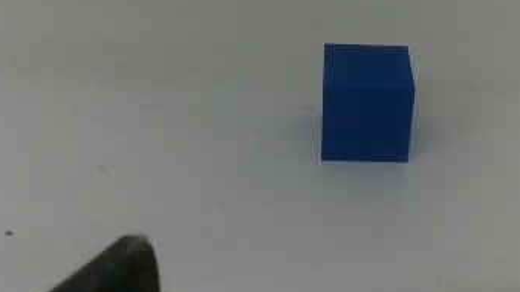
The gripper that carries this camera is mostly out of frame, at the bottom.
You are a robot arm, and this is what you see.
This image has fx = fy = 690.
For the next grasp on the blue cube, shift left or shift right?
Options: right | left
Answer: right
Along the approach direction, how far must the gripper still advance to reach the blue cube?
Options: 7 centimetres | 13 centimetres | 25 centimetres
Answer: 25 centimetres
